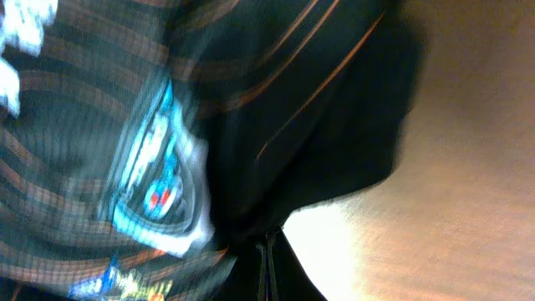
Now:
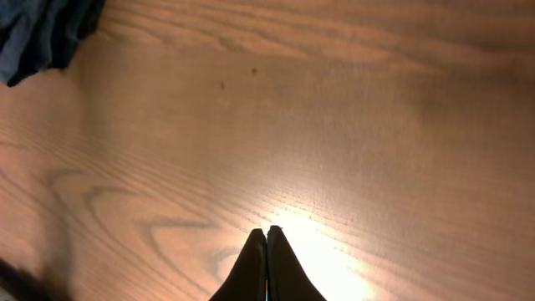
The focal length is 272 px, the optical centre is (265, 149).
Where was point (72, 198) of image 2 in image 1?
out of view
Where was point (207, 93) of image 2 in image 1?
out of view
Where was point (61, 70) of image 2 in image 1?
out of view
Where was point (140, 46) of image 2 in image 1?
out of view
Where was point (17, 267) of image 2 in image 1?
out of view
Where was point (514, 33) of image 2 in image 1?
out of view
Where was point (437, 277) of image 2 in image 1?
out of view
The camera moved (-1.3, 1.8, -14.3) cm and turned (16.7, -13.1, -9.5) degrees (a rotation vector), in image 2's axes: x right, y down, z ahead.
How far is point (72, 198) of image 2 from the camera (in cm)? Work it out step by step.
Same point in image 1: out of view, so can't triangulate
Estimated depth: about 37.5 cm
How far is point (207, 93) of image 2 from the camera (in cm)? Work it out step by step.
Same point in image 1: out of view, so can't triangulate
Estimated depth: about 28.4 cm
